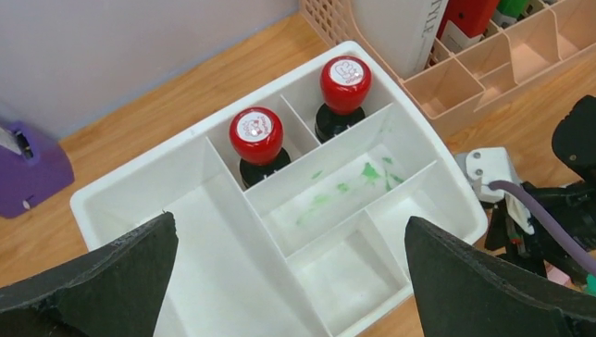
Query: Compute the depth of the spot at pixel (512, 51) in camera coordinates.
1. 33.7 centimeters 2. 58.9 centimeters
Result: 2. 58.9 centimeters
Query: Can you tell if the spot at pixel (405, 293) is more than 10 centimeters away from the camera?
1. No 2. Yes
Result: 2. Yes
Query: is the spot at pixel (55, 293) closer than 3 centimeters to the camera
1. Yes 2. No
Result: 2. No
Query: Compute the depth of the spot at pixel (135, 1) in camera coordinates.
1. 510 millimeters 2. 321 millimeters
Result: 1. 510 millimeters
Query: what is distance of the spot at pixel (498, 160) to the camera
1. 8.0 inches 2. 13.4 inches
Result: 2. 13.4 inches
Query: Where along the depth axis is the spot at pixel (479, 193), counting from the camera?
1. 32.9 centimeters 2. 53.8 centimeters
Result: 1. 32.9 centimeters
